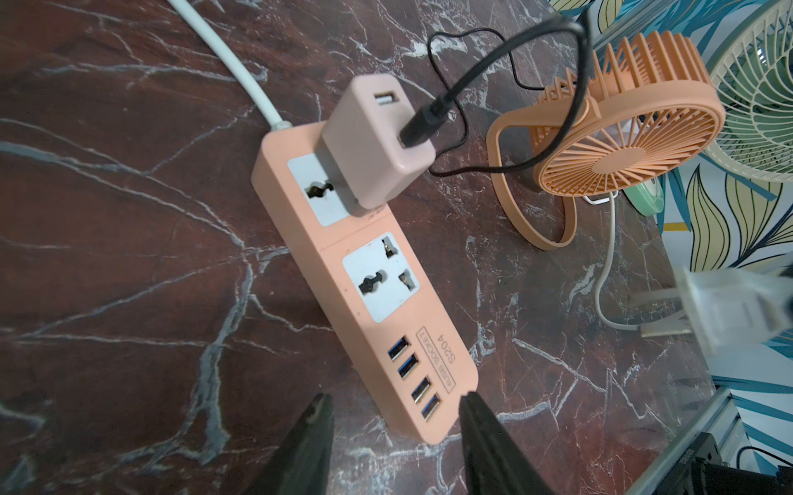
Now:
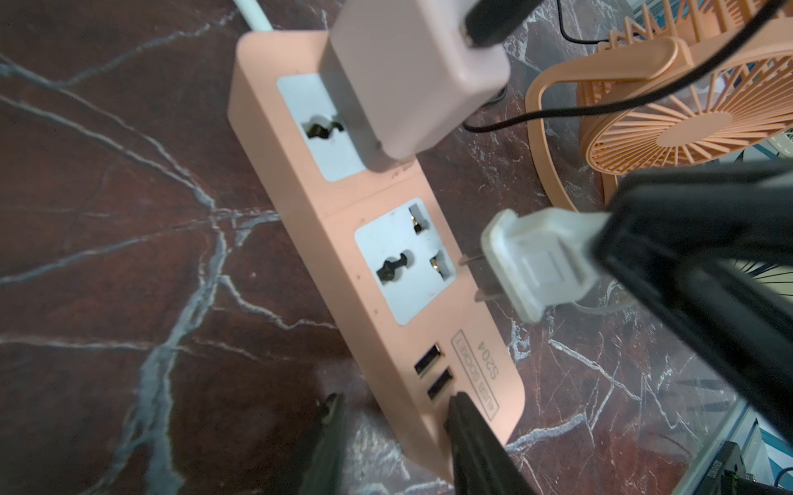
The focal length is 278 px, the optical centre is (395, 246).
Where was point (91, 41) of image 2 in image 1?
[163, 142]
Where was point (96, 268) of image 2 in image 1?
[171, 292]
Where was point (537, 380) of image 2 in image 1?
[502, 372]
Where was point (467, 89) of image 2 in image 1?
[404, 172]
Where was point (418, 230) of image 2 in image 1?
[389, 255]
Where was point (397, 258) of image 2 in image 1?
[373, 275]
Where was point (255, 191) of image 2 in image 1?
[272, 233]
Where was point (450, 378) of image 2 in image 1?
[416, 361]
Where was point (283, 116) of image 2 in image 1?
[292, 184]
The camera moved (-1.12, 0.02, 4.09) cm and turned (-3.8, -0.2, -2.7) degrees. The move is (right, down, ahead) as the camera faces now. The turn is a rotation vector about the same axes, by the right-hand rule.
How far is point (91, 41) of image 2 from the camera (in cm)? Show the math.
Same point in image 1: (163, 142)
Lens distortion: small, but non-square pixels can throw off triangulation
Estimated depth ≈ 8.6 cm
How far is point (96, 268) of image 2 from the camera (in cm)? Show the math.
Same point in image 1: (171, 292)
Lens distortion: small
Without the rotation = (171, 292) rotated by (3.8, 0.2, 2.7) degrees = (173, 263)
Shift in x = 173 - 96 = 77 px
Pixels from centre = 173 - 395 = -222 px
Depth = (focal length × move right - pixels from centre × move ahead) / shift = (278 × (-1.12) - (-222) × 4.09) / 77 = (-311.36 - (-907.98)) / 77 = 596.62 / 77 = 7.7 cm
